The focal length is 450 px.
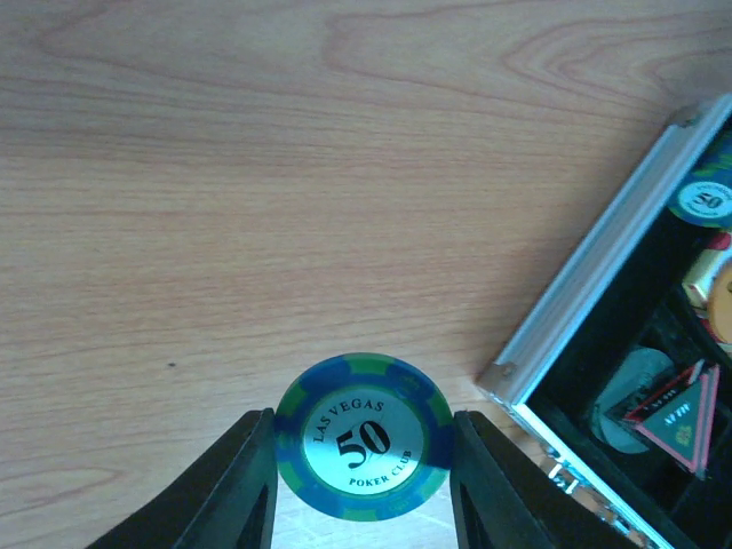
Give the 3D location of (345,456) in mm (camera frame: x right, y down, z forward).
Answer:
(-3, 34, 84)

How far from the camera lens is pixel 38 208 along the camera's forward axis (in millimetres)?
163

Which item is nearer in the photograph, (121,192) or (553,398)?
(121,192)

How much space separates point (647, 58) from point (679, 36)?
0.092 ft

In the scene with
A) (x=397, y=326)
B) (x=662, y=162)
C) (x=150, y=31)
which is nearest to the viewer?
(x=150, y=31)

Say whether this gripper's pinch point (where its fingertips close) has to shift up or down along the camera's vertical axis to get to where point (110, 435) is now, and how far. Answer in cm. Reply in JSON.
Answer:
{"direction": "down", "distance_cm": 2.9}

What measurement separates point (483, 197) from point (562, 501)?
0.604 ft

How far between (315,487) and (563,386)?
0.185 meters

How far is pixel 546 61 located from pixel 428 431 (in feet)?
0.722

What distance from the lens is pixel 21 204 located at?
16.1 cm

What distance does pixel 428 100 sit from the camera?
0.687 feet

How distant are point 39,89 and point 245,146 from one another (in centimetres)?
7.4

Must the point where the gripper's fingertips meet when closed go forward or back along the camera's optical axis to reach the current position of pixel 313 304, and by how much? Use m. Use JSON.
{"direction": "forward", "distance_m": 0.104}

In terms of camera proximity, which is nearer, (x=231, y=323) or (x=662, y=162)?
(x=231, y=323)

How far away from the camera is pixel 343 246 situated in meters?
0.202

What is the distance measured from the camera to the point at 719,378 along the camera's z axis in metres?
0.268

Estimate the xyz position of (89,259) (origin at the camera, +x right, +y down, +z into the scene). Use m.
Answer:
(-0.104, -0.007, 0.169)

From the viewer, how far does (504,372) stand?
21.8cm

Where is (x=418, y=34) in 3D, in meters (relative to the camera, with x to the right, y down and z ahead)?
(0.026, -0.112, 0.205)

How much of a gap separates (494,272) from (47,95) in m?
0.205

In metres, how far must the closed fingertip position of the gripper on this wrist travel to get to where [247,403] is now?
0.112

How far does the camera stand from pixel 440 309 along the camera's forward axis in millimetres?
220

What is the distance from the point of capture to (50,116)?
16.2cm

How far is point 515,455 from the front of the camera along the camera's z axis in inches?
2.63

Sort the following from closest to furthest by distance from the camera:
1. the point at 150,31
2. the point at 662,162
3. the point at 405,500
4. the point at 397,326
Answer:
the point at 405,500, the point at 150,31, the point at 397,326, the point at 662,162

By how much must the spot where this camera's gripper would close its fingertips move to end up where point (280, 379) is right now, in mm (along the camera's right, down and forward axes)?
(-36, 11, 102)
